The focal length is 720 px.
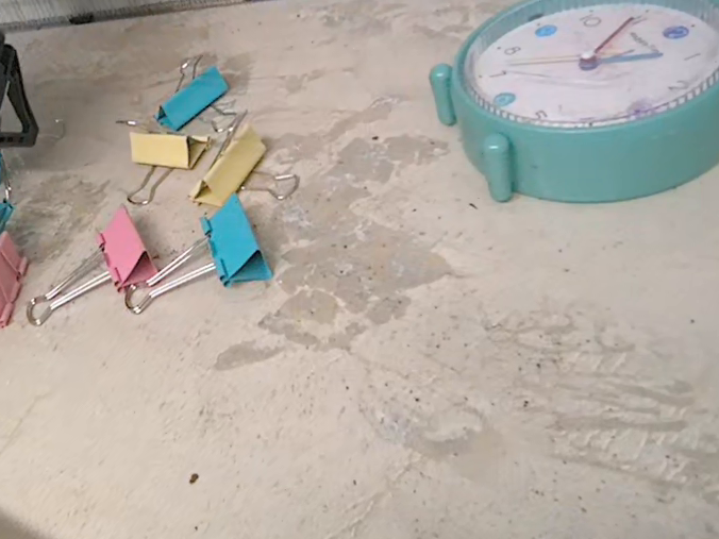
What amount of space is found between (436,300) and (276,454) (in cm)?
9.9

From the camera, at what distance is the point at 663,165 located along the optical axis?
0.359 metres

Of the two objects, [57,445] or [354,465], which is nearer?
[354,465]

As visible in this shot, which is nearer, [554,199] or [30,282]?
[554,199]

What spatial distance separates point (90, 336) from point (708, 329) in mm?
277

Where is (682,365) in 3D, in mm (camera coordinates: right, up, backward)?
(112, -31, -307)

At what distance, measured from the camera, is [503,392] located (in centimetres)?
31.0

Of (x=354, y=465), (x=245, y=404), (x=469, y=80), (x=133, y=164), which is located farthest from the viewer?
(x=133, y=164)

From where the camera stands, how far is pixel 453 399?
1.023 feet

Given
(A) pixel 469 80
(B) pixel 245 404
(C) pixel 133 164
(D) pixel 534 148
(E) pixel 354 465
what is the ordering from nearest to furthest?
(E) pixel 354 465, (B) pixel 245 404, (D) pixel 534 148, (A) pixel 469 80, (C) pixel 133 164

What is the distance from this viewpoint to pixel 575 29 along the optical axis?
41.0 centimetres

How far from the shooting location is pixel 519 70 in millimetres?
394

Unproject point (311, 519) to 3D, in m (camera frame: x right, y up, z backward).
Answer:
(-0.021, -0.088, -0.286)

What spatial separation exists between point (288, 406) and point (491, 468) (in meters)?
0.084

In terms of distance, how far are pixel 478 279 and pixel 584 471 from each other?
94 millimetres

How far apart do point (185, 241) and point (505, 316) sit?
0.180 metres

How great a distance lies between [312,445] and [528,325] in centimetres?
10.2

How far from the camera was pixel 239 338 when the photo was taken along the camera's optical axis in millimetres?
354

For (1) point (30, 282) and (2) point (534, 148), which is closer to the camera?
(2) point (534, 148)

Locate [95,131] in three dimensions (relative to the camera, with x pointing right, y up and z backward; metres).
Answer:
(-0.206, 0.100, -0.524)

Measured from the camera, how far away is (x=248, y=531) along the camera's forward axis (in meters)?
0.286

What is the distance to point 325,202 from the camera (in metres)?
0.410

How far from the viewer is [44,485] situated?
31.4 cm
